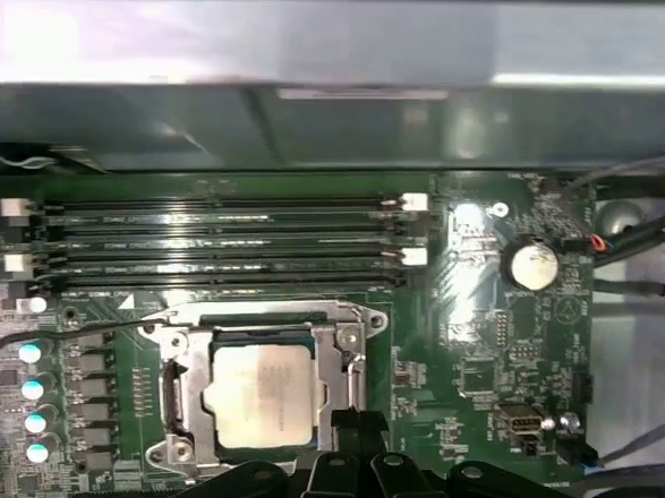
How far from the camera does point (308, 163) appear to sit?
173 millimetres

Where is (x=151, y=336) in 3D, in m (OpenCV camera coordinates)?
(-0.076, 0.037, 0.187)

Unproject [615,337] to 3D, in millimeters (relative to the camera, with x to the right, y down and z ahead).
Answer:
(138, 43, 216)

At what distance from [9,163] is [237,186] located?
0.079 metres

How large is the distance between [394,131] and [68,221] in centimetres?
13.8

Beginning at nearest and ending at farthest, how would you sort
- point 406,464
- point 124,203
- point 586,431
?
point 406,464 < point 124,203 < point 586,431

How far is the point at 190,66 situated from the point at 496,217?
0.580ft

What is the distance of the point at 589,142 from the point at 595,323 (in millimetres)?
116

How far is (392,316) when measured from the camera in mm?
193

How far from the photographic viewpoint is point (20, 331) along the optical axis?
7.23 inches

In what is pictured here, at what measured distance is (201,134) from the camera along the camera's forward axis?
0.374ft

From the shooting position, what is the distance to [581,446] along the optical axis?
0.648ft

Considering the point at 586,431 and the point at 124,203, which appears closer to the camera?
the point at 124,203

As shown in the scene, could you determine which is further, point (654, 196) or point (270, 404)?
point (654, 196)

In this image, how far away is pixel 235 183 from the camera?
184 millimetres

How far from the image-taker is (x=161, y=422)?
7.48 inches

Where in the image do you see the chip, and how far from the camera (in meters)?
(261, 396), 0.183 meters

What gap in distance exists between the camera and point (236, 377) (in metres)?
0.182
